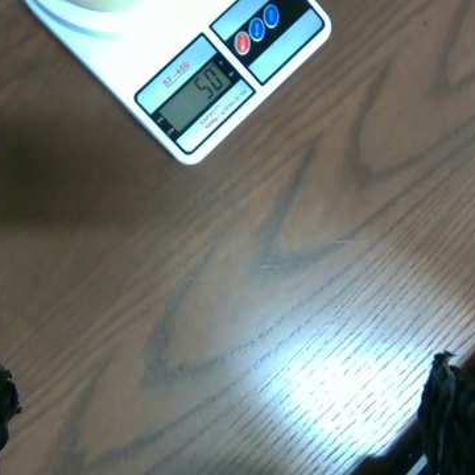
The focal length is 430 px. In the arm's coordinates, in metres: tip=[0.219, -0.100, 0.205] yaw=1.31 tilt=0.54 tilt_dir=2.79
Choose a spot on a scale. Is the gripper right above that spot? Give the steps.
Scale: at (193, 58)
Spot straight below the gripper: (202, 309)
Offset right in the image ~ -0.010 m
Offset up in the image ~ 0.174 m
Image right, in the arm's axes = (cos(yaw), sin(yaw)) = (cos(1.31), sin(1.31)) = (0.258, 0.966)
Image up, in the arm's axes = (-sin(yaw), cos(yaw)) = (-0.966, 0.258)
Move = offset right * image right + offset up * image up = -0.010 * (0.258, 0.966) + 0.174 * (-0.966, 0.258) = (-0.171, 0.035) m
Target = tip + move = (0.219, -0.100) + (-0.171, 0.035) = (0.048, -0.065) m
Distance to move = sqrt((-0.171)**2 + 0.035**2) = 0.175 m
Lined up (within 0.02 m)? 0.175 >= 0.02, so no
